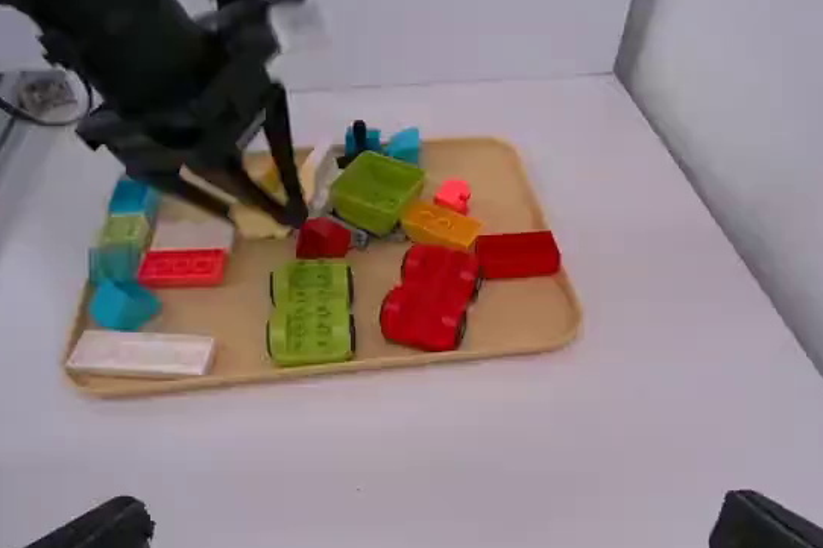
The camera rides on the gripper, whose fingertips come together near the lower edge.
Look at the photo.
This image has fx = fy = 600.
the teal block near (120, 305) left-right relation to gripper: Left.
the green car near (310, 331) horizontal side vs hand: Left.
the small yellow block near (427, 222) lateral displacement from the fingertips: 0.6 centimeters to the left.
distance from camera to the teal block near (120, 305): 42.9 centimeters.
gripper approach distance the small yellow block near (427, 222): 41.0 centimeters.
gripper approach distance the green car near (310, 331): 30.4 centimeters.
